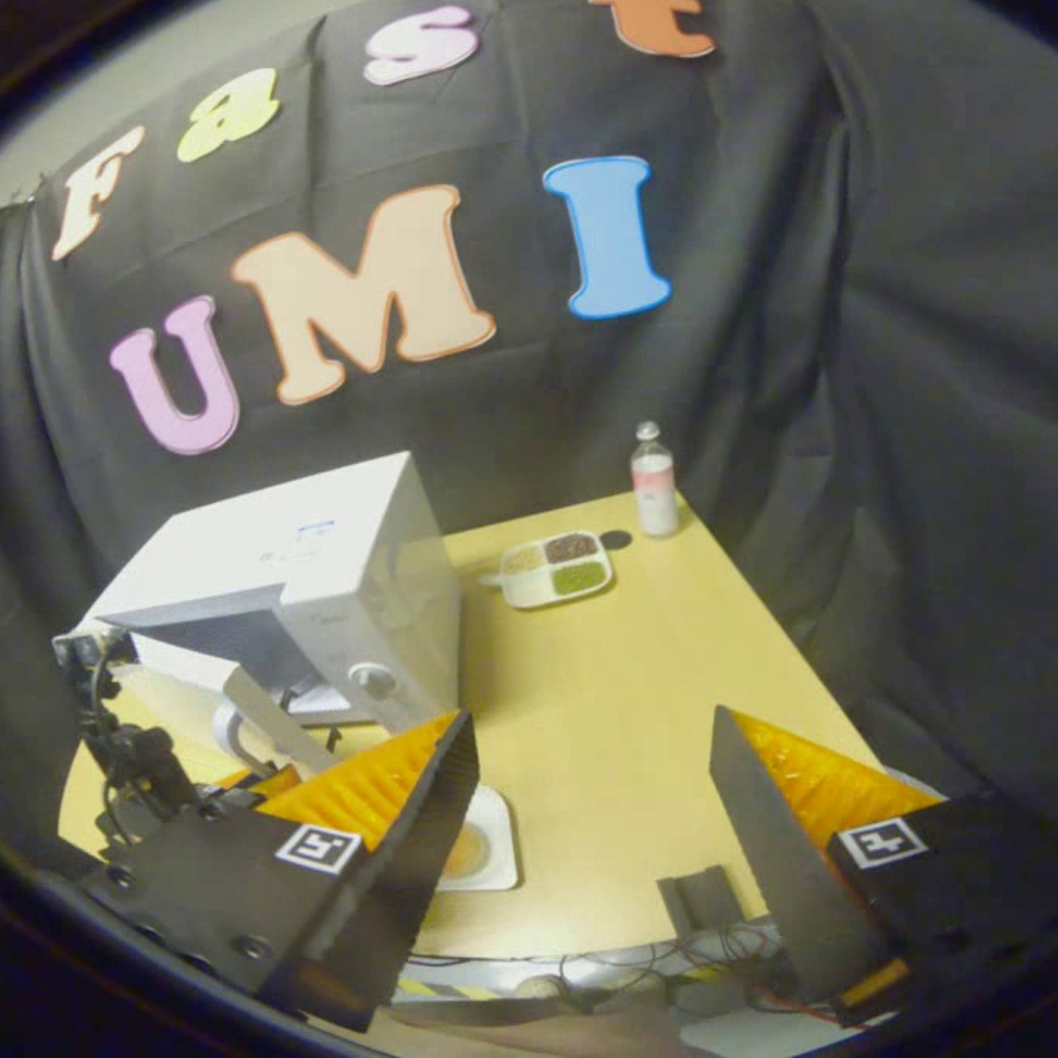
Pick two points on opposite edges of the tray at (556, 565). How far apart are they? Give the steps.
Real size ~ 17.0 cm
Opposite edges: (497, 585), (608, 557)
Size in pixels = sqrt((608 - 497)**2 + (585 - 557)**2) = 114 px
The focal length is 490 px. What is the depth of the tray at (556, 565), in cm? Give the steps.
Distance from the camera = focal length * real size / size in pixels = 490 * 17.0 / 114 = 73.1 cm
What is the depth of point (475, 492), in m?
0.816
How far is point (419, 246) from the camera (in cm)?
58.6
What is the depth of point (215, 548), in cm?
45.9
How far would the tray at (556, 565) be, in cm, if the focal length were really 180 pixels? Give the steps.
Distance from the camera = focal length * real size / size in pixels = 180 * 17.0 / 114 = 26.8 cm
